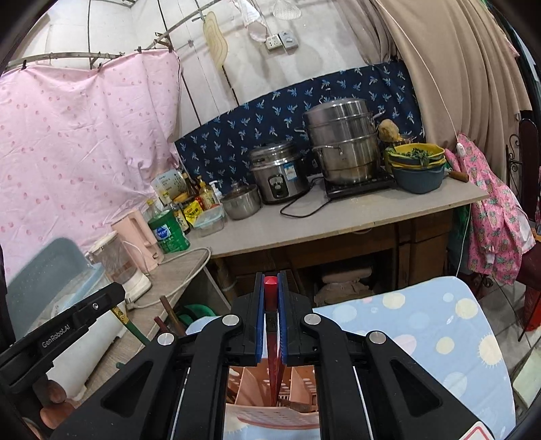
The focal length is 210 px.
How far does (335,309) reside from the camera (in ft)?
1.306

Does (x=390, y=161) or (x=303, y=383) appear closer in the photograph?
(x=303, y=383)

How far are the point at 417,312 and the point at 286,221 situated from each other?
0.553 metres

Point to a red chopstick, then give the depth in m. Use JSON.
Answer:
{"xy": [270, 298], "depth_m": 0.109}

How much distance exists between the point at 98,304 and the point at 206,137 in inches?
47.28

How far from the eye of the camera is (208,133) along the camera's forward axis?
111.1cm

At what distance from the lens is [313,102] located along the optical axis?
0.923 m

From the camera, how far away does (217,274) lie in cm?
85.2

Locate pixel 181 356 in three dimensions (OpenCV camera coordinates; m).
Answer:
(-0.033, 0.047, 0.061)

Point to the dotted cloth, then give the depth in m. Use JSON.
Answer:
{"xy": [439, 325], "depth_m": 0.250}

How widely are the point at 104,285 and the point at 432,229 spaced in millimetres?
1094

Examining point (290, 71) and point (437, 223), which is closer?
point (437, 223)

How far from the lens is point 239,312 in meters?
0.088

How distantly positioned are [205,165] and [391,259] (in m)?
1.159

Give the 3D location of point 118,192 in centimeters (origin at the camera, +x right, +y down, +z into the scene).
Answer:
(-69.2, -16.0, 75.1)

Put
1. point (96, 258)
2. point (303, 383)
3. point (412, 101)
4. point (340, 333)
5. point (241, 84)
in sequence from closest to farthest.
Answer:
point (340, 333), point (303, 383), point (96, 258), point (412, 101), point (241, 84)

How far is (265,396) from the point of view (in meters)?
0.223

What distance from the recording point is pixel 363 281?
43.01 inches

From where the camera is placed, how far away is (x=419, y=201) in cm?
57.3

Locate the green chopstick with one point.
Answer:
(130, 326)

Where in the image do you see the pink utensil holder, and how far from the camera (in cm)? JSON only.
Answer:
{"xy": [250, 386], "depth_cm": 21.1}
